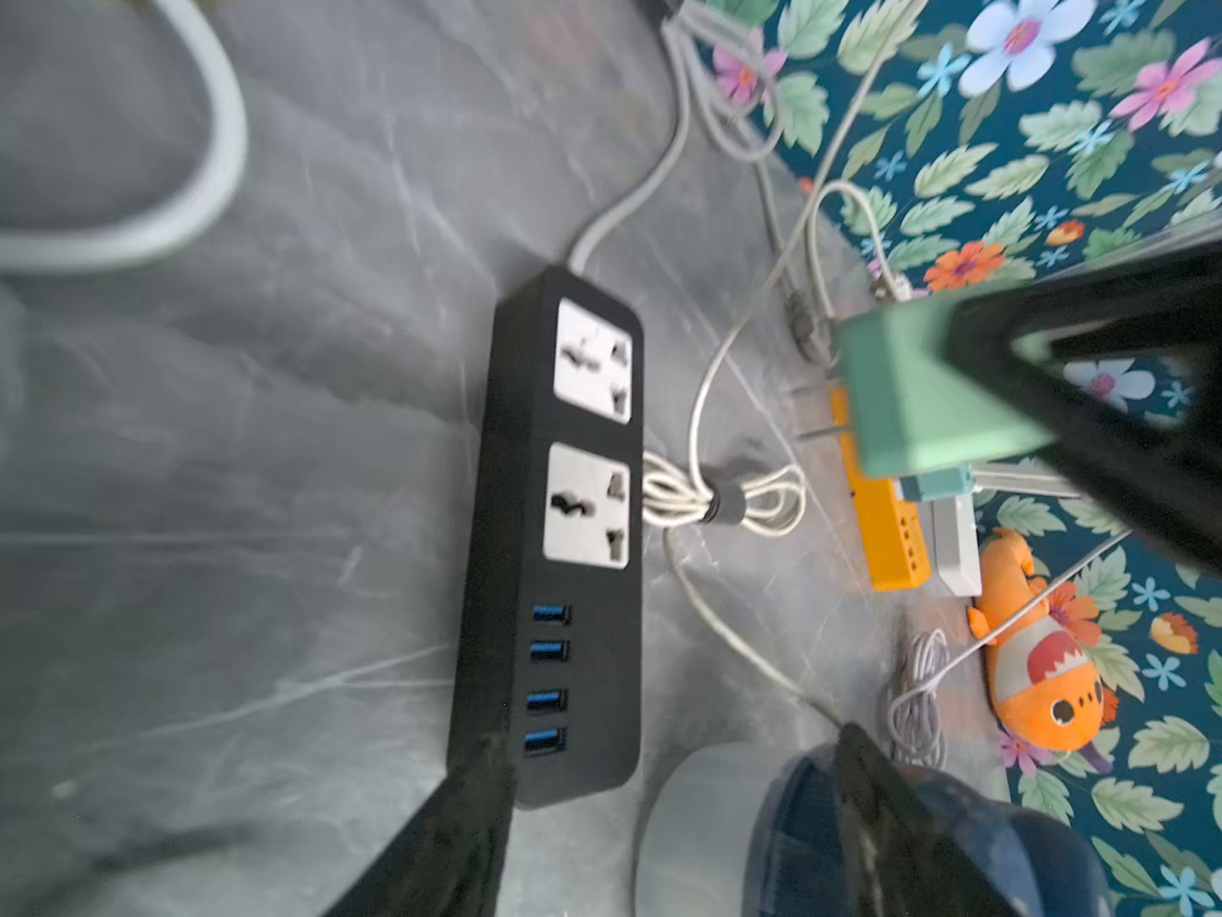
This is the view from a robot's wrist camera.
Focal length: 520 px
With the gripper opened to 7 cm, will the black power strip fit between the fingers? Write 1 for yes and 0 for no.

1

